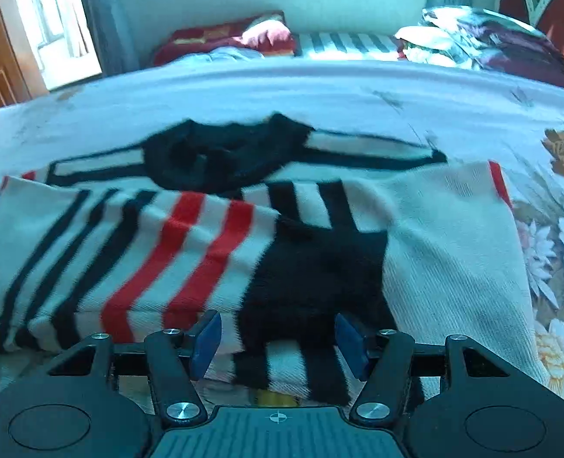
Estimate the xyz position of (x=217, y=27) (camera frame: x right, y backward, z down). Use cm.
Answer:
(-33.4, -144.4, -107.2)

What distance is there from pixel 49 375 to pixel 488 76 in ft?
1.89

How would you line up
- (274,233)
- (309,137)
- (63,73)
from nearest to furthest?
(274,233) < (309,137) < (63,73)

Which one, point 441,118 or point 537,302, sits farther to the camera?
point 441,118

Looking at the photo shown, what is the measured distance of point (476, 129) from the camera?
300 mm

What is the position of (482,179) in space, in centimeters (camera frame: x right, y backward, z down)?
(15.7, -21.7, -4.0)

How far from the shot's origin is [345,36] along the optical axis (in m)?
1.46

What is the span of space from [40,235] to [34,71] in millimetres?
2623

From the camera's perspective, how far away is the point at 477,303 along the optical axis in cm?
16.1

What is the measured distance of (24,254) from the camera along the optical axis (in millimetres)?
204

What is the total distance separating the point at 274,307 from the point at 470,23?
115.3 centimetres

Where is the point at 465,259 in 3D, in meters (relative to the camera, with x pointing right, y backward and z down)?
(0.114, -0.176, 0.018)

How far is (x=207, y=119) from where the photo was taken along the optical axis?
335mm

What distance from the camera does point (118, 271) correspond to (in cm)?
18.8

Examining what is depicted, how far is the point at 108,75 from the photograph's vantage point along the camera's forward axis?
1558mm

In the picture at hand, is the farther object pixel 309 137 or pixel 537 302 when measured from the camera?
pixel 309 137

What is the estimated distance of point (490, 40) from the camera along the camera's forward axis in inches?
28.32

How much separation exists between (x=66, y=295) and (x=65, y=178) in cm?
16.4

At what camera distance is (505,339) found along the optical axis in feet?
0.47

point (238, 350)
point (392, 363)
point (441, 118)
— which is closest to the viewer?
point (392, 363)

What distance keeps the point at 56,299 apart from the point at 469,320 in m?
0.26

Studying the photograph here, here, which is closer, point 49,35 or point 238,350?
point 238,350

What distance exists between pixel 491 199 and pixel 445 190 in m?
0.04
